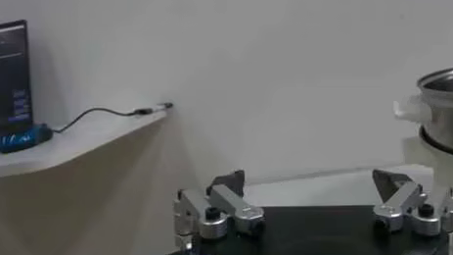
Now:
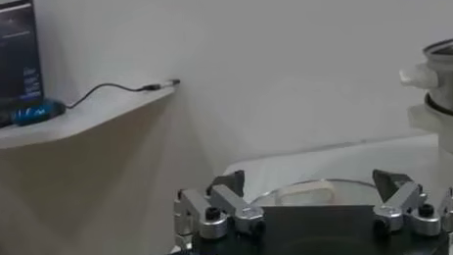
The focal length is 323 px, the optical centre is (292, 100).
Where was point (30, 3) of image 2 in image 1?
[24, 25]
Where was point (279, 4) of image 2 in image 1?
[274, 29]
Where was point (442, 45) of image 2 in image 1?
[437, 75]
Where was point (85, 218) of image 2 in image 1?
[71, 244]
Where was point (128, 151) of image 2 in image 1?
[118, 175]
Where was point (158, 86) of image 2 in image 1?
[150, 110]
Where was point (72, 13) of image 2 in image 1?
[66, 35]
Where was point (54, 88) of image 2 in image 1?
[43, 111]
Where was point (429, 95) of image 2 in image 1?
[423, 128]
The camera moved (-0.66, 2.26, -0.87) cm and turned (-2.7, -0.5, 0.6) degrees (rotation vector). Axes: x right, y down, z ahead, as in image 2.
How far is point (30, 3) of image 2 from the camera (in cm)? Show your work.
Same point in image 1: (24, 25)
Lens distortion: small
Corrected for the turn = (24, 25) rotated by (2.7, 0.5, -0.6) degrees = (25, 12)
Disparity in y = 12 - 3 = 9 px, too small to triangulate
Estimated depth ≈ 75.2 cm
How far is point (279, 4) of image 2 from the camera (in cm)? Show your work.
Same point in image 1: (274, 29)
Lens distortion: small
Corrected for the turn = (274, 29) rotated by (2.7, 0.5, -0.6) degrees = (276, 13)
Disparity in y = 13 - 4 = 9 px, too small to triangulate
Estimated depth ≈ 70.5 cm
